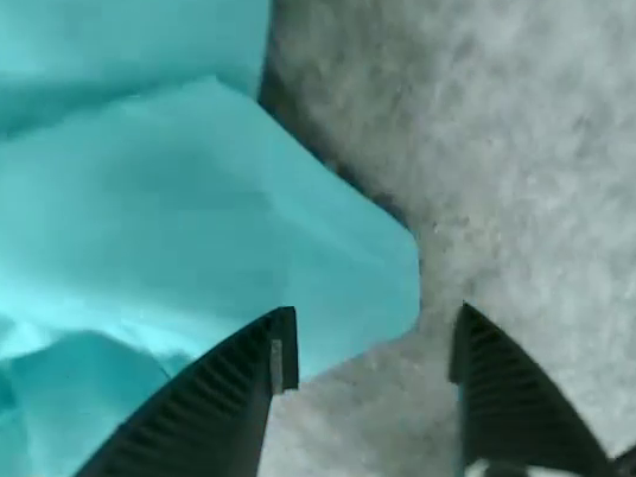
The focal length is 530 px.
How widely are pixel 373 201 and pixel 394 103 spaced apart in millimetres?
30

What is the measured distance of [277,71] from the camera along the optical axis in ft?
0.45

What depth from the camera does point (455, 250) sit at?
0.17 m

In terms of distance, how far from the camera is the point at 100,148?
0.12 meters

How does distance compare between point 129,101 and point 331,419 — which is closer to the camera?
point 129,101

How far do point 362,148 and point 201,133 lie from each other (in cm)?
4.6

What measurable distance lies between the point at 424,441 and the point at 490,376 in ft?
0.45

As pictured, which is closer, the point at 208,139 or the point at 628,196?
the point at 208,139

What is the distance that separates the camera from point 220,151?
0.428 ft

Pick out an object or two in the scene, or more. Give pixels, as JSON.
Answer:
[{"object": "teal shirt", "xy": [165, 218]}]

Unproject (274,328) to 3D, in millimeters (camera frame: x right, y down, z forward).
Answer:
(-10, 20, 121)

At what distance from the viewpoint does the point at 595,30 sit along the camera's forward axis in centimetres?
13.6

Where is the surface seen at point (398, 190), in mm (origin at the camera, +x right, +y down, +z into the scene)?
(24, -14, 158)

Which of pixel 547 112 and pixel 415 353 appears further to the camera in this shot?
pixel 415 353

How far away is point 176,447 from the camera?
87 millimetres

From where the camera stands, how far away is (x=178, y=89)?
0.411 feet

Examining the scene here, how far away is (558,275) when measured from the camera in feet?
0.59

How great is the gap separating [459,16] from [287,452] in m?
0.18
